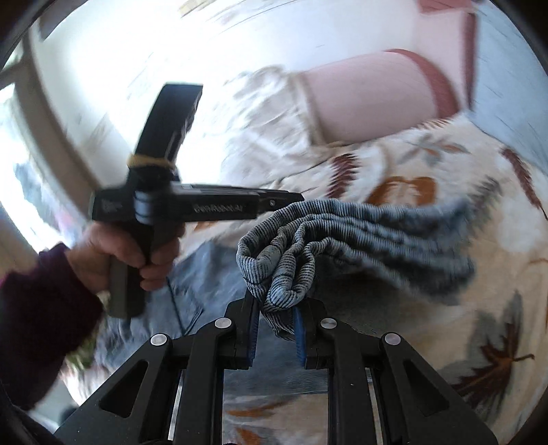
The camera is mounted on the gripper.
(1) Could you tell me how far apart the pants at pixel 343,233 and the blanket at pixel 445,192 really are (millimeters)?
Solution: approx. 242 mm
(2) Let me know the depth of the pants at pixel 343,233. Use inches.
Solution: approx. 5.0 in
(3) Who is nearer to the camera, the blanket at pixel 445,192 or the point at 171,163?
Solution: the point at 171,163
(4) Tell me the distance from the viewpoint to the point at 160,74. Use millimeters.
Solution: approx. 613 mm
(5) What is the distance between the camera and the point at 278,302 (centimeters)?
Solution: approx. 9.1 cm
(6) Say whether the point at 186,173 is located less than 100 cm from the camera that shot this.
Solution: yes
